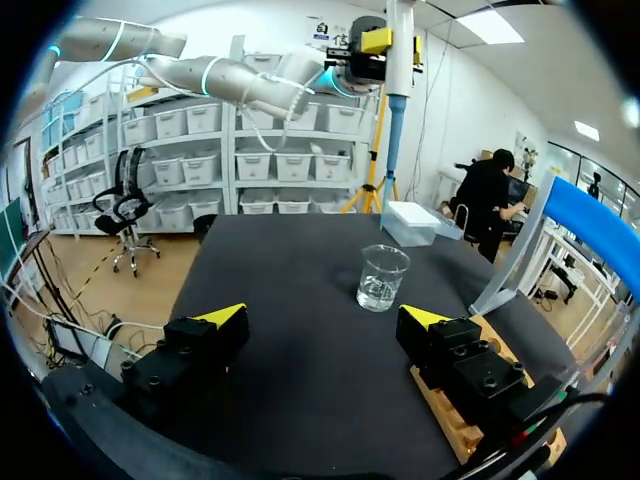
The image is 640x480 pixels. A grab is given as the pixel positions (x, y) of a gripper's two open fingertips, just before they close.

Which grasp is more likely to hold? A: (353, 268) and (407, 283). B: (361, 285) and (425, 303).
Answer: A

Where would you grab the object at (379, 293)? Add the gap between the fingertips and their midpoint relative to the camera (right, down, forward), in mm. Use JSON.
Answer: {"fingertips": [[351, 266], [410, 283]], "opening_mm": 89, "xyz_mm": [80, 59, 288]}

